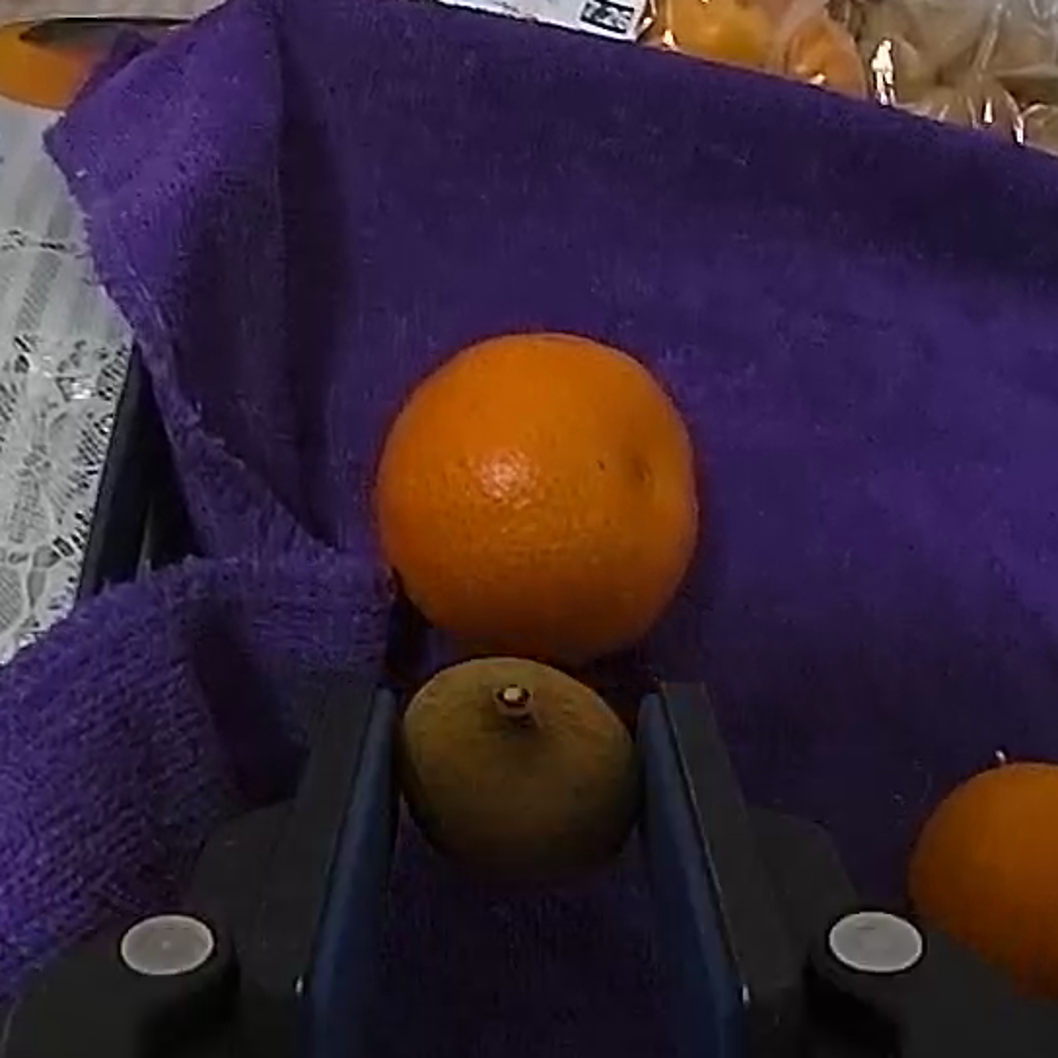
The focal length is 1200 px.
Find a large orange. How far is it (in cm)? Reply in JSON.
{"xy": [537, 471], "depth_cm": 14.0}
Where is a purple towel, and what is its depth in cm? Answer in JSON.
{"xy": [1045, 461], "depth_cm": 22.4}
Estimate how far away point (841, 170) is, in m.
0.238
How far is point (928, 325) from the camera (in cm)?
24.4
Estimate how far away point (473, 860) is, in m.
0.111
